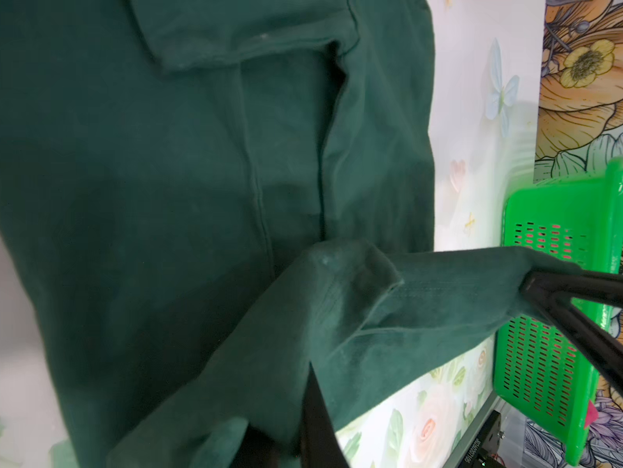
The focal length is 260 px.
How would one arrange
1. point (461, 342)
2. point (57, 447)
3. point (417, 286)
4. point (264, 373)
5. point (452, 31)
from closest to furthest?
1. point (264, 373)
2. point (57, 447)
3. point (417, 286)
4. point (461, 342)
5. point (452, 31)

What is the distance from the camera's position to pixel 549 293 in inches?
6.50

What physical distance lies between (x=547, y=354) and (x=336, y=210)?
385 mm

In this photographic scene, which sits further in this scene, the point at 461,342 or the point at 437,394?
the point at 437,394

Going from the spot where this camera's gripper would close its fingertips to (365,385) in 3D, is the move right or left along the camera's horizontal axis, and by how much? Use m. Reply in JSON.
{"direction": "right", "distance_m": 0.037}

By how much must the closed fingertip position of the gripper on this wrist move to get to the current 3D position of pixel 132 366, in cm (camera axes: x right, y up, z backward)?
(-6.6, -0.3, -0.6)

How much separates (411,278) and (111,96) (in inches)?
6.07

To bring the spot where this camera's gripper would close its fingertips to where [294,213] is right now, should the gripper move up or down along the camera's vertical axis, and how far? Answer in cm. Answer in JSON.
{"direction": "up", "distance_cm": 5.8}

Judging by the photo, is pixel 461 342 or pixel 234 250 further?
pixel 461 342

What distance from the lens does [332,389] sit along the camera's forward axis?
0.461 ft

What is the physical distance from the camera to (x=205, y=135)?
105 millimetres

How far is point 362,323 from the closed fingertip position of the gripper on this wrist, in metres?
0.043

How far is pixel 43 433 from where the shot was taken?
0.093 metres

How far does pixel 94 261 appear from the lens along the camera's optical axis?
0.293ft

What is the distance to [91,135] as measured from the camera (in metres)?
0.083

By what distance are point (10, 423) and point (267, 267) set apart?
0.107 meters

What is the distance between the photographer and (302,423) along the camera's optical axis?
2.66 inches

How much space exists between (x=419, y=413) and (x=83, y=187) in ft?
1.107

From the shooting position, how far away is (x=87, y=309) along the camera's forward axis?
0.090 m

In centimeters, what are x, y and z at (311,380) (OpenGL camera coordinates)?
(0.0, -4.2, -8.3)

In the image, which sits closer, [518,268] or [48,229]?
[48,229]

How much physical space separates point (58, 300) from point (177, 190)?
5.4cm

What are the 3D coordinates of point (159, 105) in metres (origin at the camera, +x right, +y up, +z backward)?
(-0.058, 0.045, -0.094)

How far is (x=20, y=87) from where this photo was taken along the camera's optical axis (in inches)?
2.82

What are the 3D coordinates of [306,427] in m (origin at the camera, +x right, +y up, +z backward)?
(-0.002, -0.045, -0.066)

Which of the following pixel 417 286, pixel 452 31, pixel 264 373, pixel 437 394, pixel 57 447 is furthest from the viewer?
pixel 437 394

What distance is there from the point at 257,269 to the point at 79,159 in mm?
79
